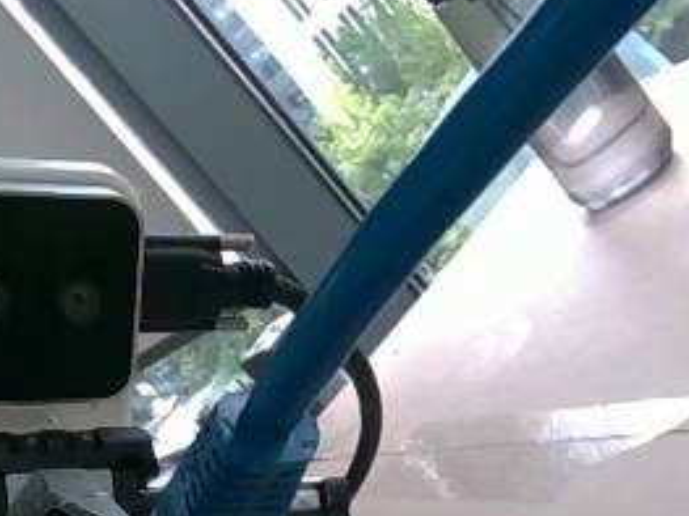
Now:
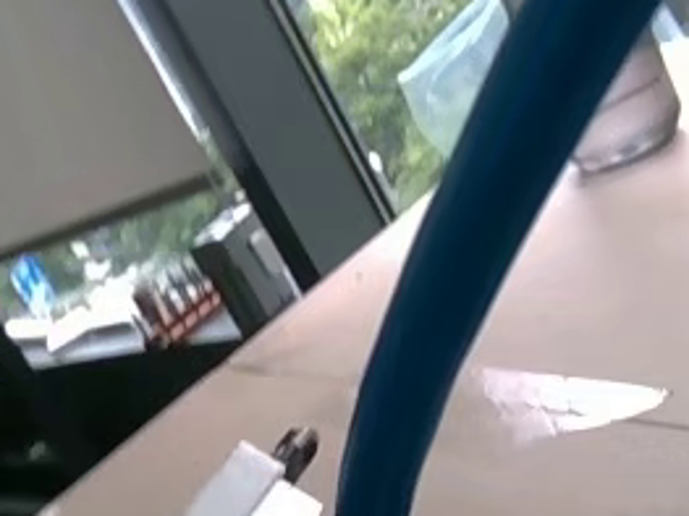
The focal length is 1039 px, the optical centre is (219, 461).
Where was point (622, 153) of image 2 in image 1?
[623, 185]
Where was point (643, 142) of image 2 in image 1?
[641, 172]
